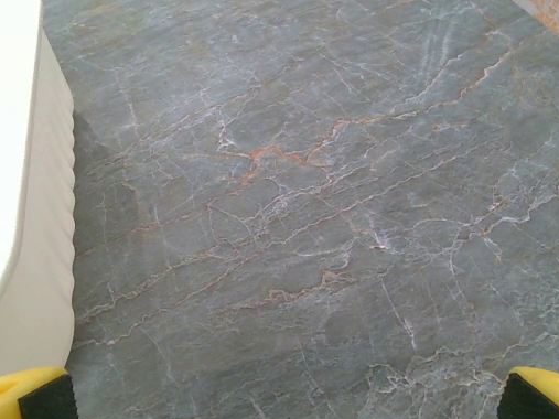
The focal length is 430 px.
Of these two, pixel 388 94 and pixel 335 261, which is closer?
pixel 335 261

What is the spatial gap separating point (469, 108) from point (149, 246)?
7.26 inches

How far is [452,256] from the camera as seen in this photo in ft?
0.587

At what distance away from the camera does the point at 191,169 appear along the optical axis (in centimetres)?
22.5

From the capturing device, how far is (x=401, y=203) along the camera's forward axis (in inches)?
7.86

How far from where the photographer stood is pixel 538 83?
24.7 centimetres

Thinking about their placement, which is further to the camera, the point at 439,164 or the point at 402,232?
the point at 439,164

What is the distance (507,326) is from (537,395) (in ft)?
0.286

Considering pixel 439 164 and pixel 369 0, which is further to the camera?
pixel 369 0

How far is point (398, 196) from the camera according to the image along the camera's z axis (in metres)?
0.202

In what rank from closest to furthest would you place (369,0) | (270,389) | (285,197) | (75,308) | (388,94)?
(270,389) → (75,308) → (285,197) → (388,94) → (369,0)

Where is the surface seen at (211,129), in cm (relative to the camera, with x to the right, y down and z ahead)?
(-3.8, -4.5, 24.4)

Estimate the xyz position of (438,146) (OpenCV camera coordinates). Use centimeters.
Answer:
(8.2, -3.3, 22.2)

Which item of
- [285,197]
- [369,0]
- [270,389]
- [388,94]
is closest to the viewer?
[270,389]

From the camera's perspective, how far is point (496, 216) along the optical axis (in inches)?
7.49

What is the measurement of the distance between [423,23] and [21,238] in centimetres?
28.2

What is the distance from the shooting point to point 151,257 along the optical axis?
7.56 inches

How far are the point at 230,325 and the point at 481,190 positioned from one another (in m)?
0.130

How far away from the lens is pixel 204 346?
0.163 meters

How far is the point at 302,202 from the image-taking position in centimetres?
20.5

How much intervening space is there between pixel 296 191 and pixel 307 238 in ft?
0.095

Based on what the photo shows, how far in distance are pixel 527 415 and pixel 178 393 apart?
114 mm

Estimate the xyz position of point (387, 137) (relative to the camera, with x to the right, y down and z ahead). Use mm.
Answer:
(57, -38, 229)
